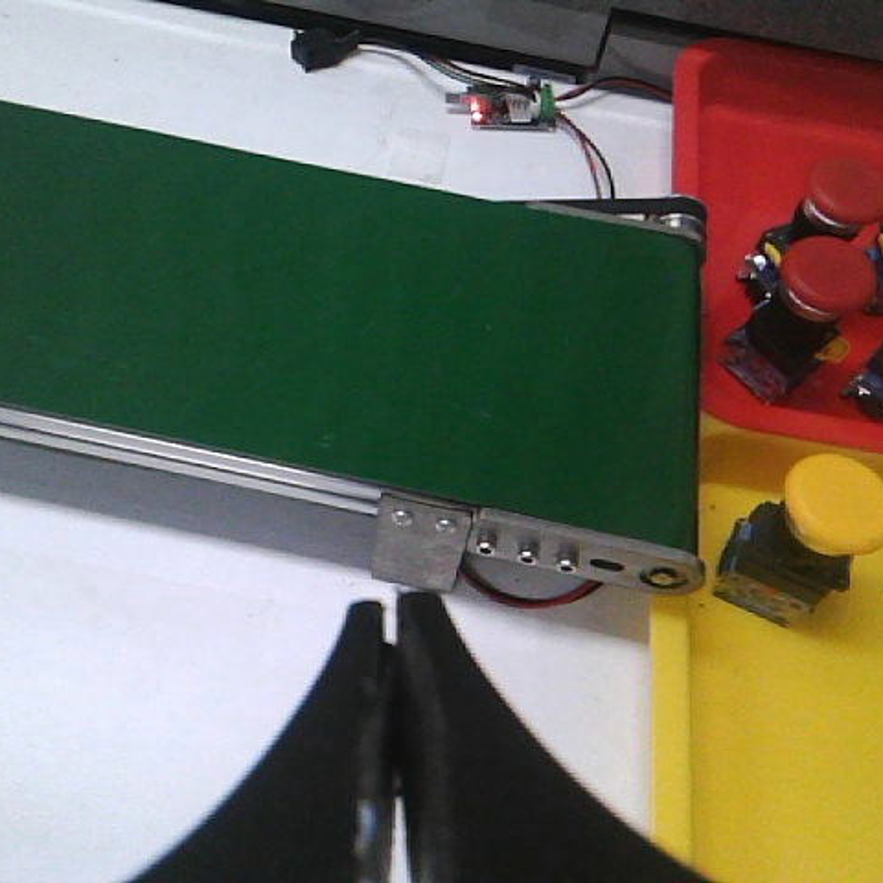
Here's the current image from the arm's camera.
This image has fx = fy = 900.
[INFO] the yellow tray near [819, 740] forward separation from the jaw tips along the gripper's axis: 18.3 centimetres.
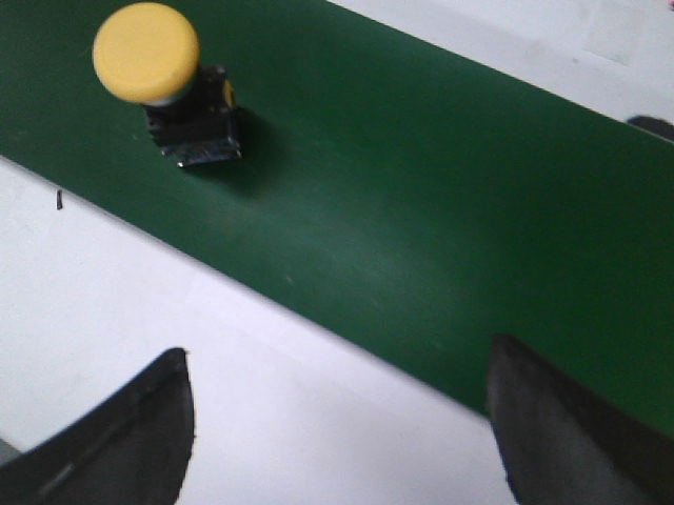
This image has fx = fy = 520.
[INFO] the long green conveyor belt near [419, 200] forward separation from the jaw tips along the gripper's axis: 14.0 centimetres.
